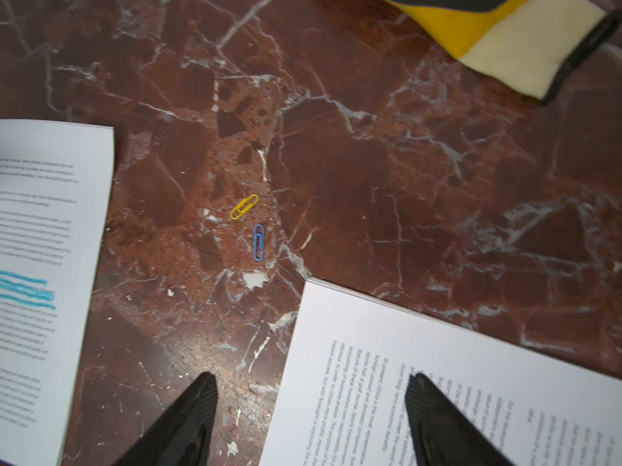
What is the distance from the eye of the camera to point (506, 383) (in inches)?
6.99

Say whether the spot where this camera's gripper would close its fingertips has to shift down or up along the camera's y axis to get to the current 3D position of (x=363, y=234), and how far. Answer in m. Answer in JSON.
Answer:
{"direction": "up", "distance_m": 0.050}

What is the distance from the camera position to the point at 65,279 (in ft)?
0.817

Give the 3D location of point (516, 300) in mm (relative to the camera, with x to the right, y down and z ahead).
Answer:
(143, 44, 182)

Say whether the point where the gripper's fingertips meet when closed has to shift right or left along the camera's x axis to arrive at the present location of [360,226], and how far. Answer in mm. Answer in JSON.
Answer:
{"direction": "right", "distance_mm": 38}

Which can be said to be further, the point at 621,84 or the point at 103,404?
the point at 103,404

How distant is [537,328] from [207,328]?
0.806 ft

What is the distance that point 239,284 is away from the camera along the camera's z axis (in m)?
0.219

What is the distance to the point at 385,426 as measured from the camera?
0.188m

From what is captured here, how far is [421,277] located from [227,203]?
0.167 meters

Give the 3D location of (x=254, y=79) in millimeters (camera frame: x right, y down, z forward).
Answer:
(-51, -128, 235)

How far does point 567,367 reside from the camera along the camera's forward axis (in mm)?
172

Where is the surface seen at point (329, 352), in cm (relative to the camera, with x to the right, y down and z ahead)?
(1.4, 8.5, 20.0)

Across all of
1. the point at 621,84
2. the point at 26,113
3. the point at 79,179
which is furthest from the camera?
the point at 26,113

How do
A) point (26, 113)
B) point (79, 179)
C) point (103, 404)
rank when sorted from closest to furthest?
point (103, 404), point (79, 179), point (26, 113)

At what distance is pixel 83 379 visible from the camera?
0.235 metres

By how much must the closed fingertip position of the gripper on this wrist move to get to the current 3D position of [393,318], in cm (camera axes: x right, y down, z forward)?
(6.1, 0.7, 9.9)

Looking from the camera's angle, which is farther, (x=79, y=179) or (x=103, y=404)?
(x=79, y=179)

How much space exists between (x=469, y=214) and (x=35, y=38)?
46.7 centimetres

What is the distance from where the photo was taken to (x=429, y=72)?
0.209 m

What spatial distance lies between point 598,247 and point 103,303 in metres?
0.393

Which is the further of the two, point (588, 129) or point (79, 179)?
point (79, 179)

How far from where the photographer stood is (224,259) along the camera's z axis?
223 millimetres

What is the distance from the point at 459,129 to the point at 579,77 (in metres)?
0.086

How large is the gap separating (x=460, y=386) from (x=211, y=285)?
0.202 meters

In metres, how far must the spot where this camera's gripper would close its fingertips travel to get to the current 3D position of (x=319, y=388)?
0.120

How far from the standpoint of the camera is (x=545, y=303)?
0.586 feet
